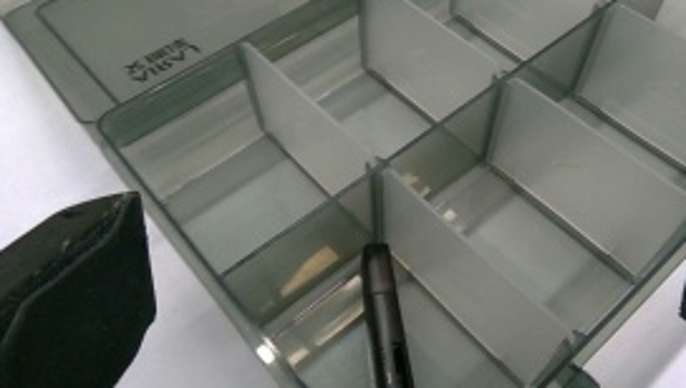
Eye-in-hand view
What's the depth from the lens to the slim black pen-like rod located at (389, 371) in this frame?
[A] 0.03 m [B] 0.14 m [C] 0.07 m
[B] 0.14 m
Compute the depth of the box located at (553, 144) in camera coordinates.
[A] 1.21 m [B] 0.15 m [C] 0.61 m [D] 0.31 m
[B] 0.15 m
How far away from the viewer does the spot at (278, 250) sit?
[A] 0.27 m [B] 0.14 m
[B] 0.14 m
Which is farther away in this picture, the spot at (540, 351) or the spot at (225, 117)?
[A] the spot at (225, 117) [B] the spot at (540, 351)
[A] the spot at (225, 117)
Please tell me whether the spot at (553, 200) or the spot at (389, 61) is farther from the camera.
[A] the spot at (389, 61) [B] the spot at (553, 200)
[A] the spot at (389, 61)
